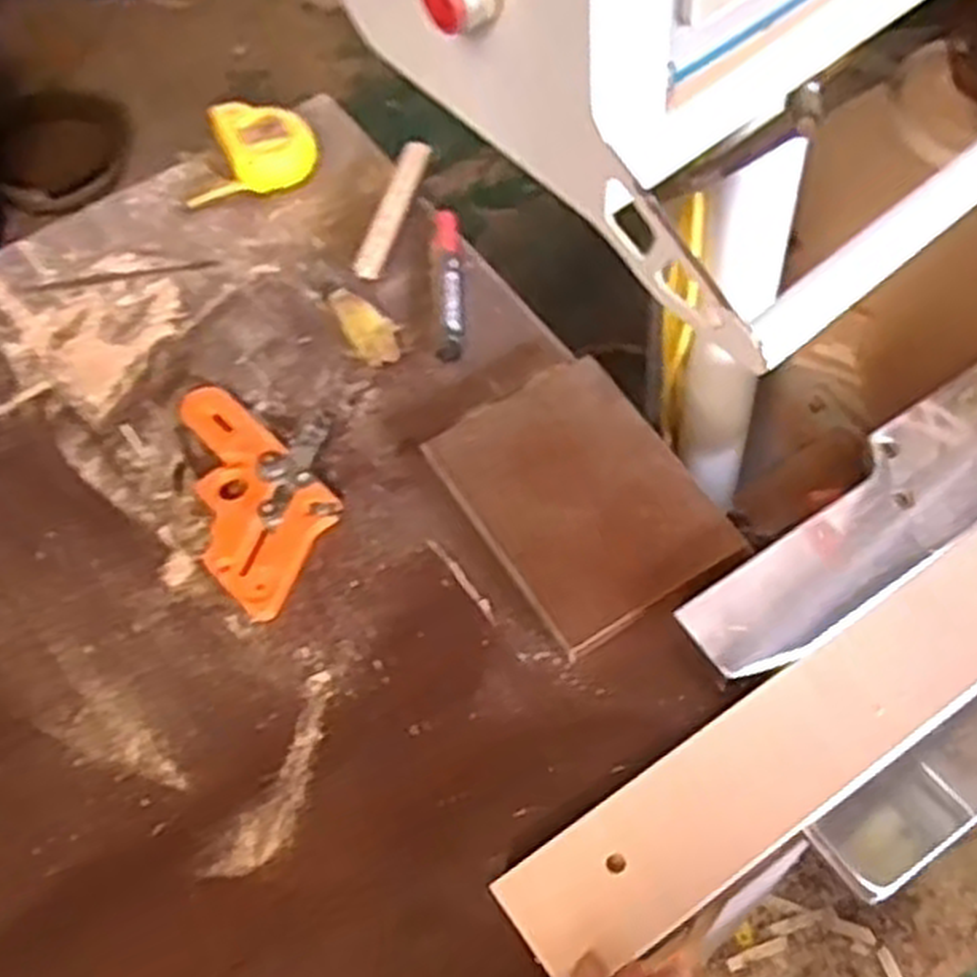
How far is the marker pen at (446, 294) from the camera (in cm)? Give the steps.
Opposite edges: (446, 209), (453, 362)
Actual size across the view ≈ 11.8 cm
Size in the image = √((453 − 446)² + (362 − 209)²) = 153 px
Focal length ≈ 990 px
Distance = focal length × actual size ÷ size in the image = 990 × 11.8 ÷ 153 = 76.4 cm
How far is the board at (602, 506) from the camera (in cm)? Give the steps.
Opposite edges: (509, 394), (658, 602)
Actual size across the view ≈ 17.6 cm
Size in the image = √((658 − 509)² + (602 − 394)²) = 256 px
Distance = focal length × actual size ÷ size in the image = 990 × 17.6 ÷ 256 = 68.1 cm
